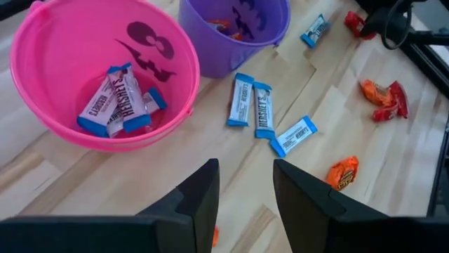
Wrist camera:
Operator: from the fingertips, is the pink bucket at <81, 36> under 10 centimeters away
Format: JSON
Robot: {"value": false}
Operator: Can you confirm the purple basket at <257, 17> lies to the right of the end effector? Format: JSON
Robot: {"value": true}
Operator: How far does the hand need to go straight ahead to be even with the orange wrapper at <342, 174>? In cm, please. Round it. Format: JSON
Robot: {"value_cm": 23}
